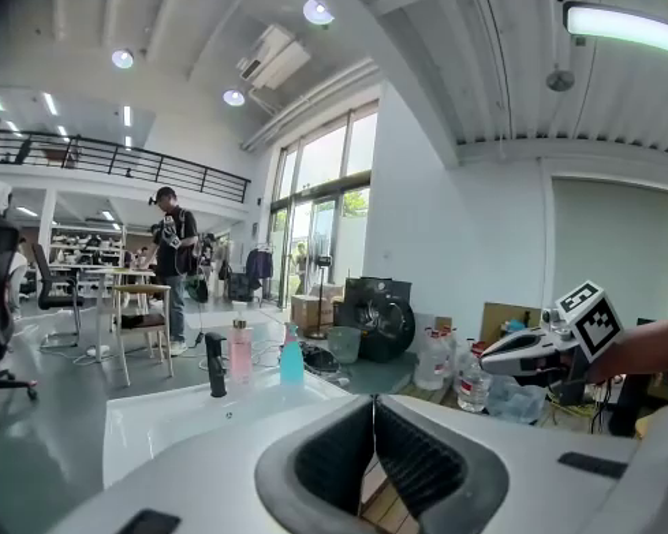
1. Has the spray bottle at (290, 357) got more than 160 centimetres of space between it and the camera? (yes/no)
No.
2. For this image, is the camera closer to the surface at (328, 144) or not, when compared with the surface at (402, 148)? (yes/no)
No.
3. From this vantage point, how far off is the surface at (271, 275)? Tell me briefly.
Roughly 539 centimetres.
